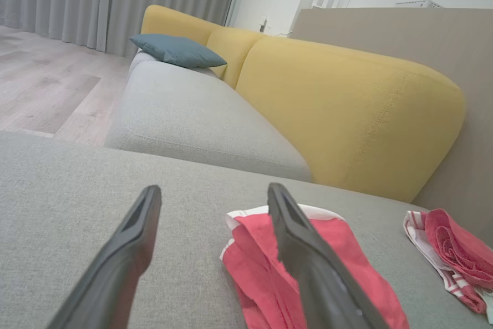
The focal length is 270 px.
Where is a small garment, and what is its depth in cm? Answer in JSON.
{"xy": [268, 287], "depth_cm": 21.6}
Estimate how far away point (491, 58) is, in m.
0.686
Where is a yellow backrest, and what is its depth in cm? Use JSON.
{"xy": [366, 110], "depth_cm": 69.3}
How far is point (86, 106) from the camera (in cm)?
159.5
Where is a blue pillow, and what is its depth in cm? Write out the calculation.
Pixel: (176, 50)
Edges: (130, 38), (226, 63)
Size in the image = √((226 − 130)² + (63 − 38)²) = 99 px
True size ≈ 65.6 cm
Distance = focal length × true size / size in the image = 270 × 65.6 / 99 = 178.9 cm
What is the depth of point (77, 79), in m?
2.027
